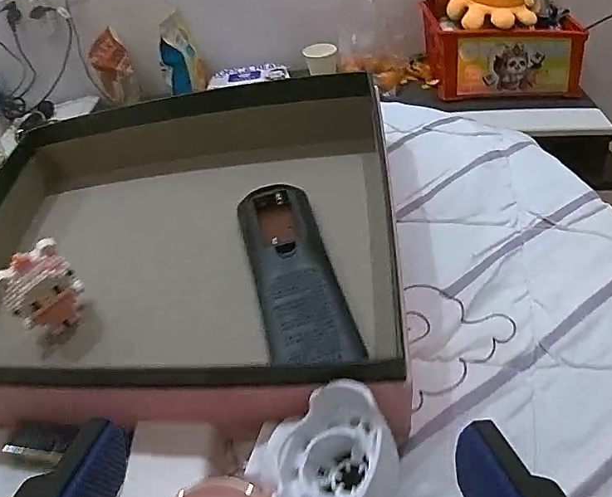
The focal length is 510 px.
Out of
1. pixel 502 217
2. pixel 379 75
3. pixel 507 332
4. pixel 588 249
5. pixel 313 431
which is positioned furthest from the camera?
pixel 379 75

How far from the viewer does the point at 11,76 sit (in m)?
1.167

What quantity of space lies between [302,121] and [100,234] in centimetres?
16.6

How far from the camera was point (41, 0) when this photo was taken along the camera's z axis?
1.032m

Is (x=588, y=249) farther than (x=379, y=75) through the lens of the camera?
No

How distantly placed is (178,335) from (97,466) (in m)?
0.179

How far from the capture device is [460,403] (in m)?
0.218

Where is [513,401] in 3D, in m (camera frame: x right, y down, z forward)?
(0.095, 0.068, 0.213)

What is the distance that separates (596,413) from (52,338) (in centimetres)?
30.0

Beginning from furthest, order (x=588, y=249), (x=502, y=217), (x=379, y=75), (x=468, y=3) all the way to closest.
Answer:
(x=379, y=75)
(x=468, y=3)
(x=502, y=217)
(x=588, y=249)

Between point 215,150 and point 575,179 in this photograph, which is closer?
point 575,179

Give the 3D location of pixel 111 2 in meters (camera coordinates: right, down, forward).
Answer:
(-0.455, -0.601, 1.066)

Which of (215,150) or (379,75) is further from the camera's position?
(379,75)

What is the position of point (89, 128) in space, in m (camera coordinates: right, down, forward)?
(-0.170, -0.098, 0.374)

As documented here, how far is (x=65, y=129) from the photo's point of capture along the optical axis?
37.5cm

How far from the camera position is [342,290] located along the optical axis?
0.870ft

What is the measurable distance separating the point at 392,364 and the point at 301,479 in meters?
0.054

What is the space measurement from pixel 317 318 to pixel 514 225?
0.136m

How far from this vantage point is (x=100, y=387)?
0.199 m

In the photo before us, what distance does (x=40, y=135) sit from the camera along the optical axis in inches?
14.81

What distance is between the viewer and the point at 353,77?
1.121ft

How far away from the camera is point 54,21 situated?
1.075 metres

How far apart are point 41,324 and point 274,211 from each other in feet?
0.509
